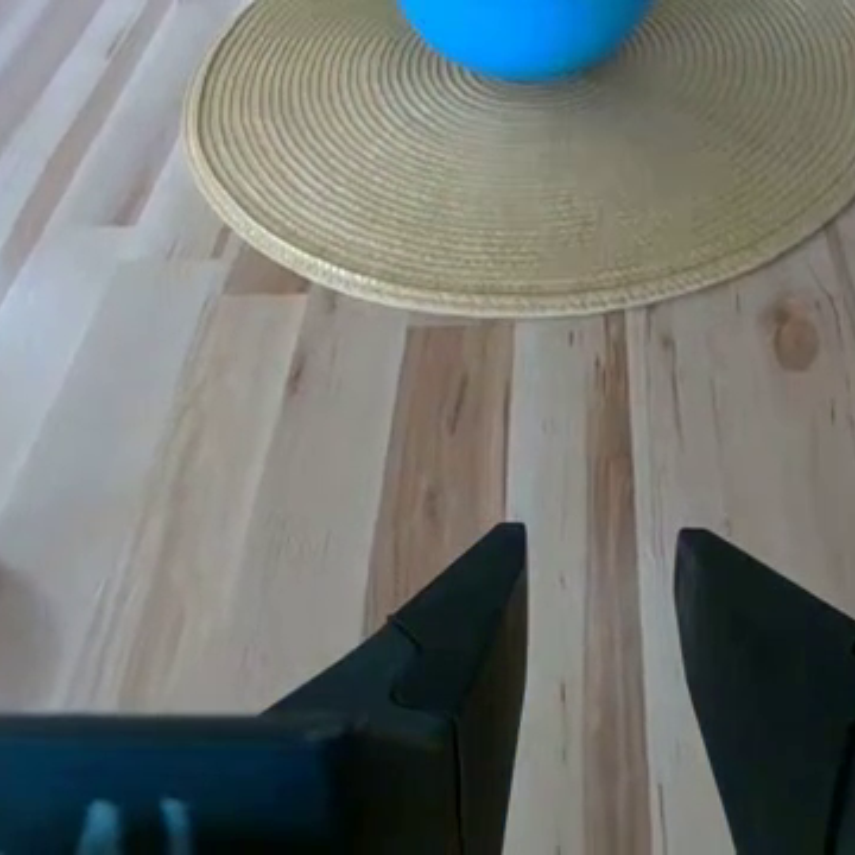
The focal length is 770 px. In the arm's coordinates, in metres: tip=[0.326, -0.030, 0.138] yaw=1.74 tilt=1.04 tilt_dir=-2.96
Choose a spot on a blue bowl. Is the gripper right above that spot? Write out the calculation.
Blue bowl: at (521, 39)
Spot straight below the gripper: (594, 834)
Error right in the picture ≈ -0.024 m
Error up in the picture ≈ 0.335 m
Picture right, in the arm's axes = (cos(yaw), sin(yaw)) = (cos(1.74), sin(1.74)) = (-0.168, 0.986)
Picture up, in the arm's axes = (-sin(yaw), cos(yaw)) = (-0.986, -0.168)
Move = error right · picture right + error up · picture up = -0.024 · (-0.168, 0.986) + 0.335 · (-0.986, -0.168) = (-0.326, -0.080) m
Target = tip + move = (0.326, -0.030) + (-0.326, -0.080) = (0.000, -0.110) m
Distance to move = √((-0.326)² + (-0.080)²) = 0.336 m
Lined up (within 0.02 m)? 0.336 ≥ 0.02, so no
